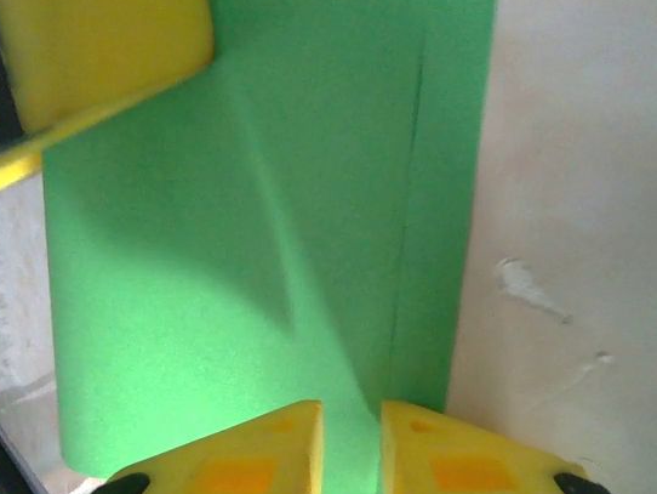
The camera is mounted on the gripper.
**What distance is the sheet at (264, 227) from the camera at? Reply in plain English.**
Approximately 10.1 centimetres.

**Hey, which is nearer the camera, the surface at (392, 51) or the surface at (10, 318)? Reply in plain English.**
The closer one is the surface at (392, 51).

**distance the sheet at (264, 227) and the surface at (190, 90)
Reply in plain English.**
It's about 3.3 centimetres.

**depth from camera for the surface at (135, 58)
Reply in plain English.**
About 7.3 centimetres from the camera.

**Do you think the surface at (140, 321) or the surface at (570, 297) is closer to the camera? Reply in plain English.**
It looks like the surface at (570, 297) is nearer.

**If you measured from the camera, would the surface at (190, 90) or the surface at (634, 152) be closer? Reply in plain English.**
It's the surface at (634, 152).

